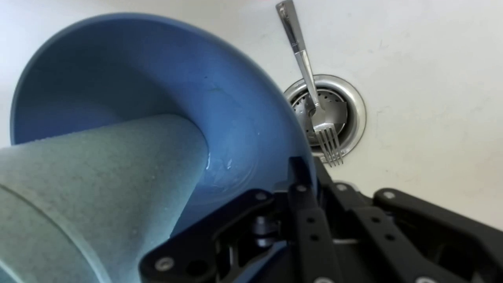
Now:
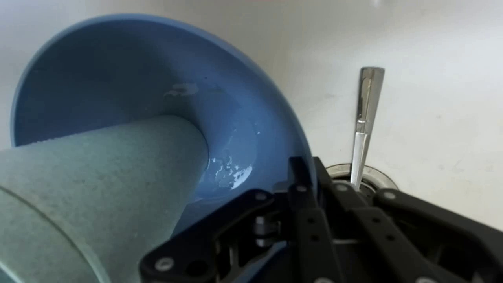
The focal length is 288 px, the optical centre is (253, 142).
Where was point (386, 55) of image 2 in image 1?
out of view
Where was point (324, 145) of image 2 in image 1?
[278, 73]
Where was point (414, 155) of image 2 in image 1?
[345, 51]
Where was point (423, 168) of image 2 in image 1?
[357, 58]
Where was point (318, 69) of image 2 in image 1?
[247, 20]
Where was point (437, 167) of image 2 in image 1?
[366, 53]
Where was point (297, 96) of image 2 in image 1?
[243, 46]
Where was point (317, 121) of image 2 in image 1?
[265, 57]
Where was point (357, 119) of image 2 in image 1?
[291, 43]
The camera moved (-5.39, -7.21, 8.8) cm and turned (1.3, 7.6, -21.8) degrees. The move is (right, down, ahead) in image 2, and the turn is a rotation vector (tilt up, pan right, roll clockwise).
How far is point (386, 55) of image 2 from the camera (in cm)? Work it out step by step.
In image 1: out of view, so can't triangulate
Estimated depth ≈ 23.7 cm
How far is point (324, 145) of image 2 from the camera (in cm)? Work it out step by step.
In image 1: (278, 73)
Lens distortion: small
With the camera's turn undone = (278, 73) rotated by (-1.3, -7.6, 21.8) degrees = (263, 87)
Parallax in x = 263 - 324 = -61 px
Pixels from centre = 263 - 253 = 10 px
Depth = (focal length × move right - pixels from centre × move ahead) / parallax = (288 × (-5.39) - 10 × 8.8) / (-61) = (-1552.32 - 88) / (-61) = -1640.32 / (-61) = 26.9 cm
